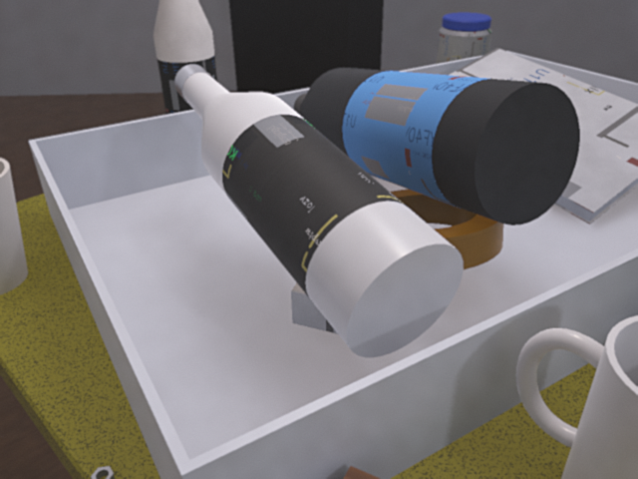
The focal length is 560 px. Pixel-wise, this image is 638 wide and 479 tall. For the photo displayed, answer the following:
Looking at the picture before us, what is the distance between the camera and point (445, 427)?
0.974 feet

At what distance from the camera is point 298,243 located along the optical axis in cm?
30.5

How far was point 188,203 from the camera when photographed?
0.550 meters

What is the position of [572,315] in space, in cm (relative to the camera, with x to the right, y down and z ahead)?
(14.3, 4.3, 31.8)

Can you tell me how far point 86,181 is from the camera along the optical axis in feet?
1.768

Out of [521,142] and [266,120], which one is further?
[266,120]

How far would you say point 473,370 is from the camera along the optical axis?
28.6 centimetres

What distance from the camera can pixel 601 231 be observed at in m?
0.494

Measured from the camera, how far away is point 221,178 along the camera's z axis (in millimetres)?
375

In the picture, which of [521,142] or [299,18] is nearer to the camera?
[521,142]

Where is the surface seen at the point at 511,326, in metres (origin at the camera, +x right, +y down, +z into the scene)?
(0.098, 0.044, 0.287)

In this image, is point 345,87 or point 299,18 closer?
point 345,87

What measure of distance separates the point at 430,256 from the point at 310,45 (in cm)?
165.5

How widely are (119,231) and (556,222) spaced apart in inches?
15.49

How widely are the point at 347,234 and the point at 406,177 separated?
13.3cm

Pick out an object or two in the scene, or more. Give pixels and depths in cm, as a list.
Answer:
- mug [605,406]: 23.0 cm
- bottle [453,136]: 34.4 cm

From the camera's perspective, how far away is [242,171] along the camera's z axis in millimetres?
350

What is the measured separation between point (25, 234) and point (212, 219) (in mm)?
168
